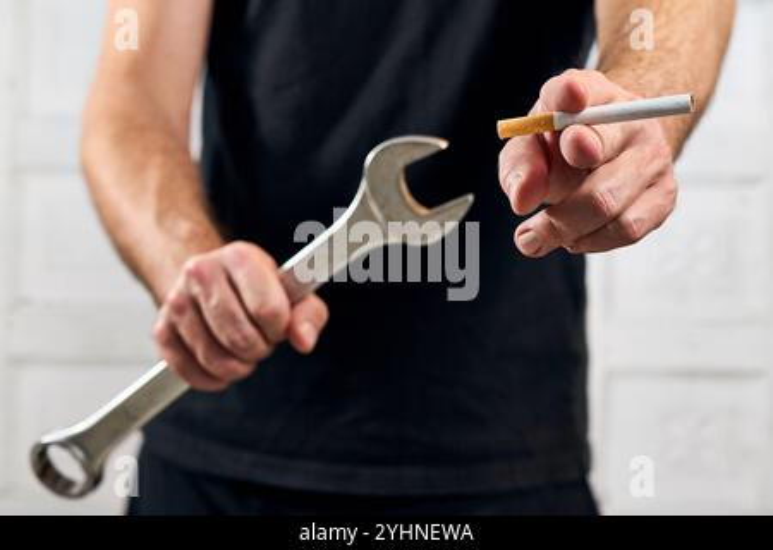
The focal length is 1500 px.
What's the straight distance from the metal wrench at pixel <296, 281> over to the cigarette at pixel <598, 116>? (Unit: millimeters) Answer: Roughly 238 mm.
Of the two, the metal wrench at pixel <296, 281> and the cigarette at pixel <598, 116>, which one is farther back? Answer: The metal wrench.
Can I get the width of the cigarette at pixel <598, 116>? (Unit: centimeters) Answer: Roughly 0.7 cm.
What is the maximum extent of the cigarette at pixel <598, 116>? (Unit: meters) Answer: Roughly 0.082 m.
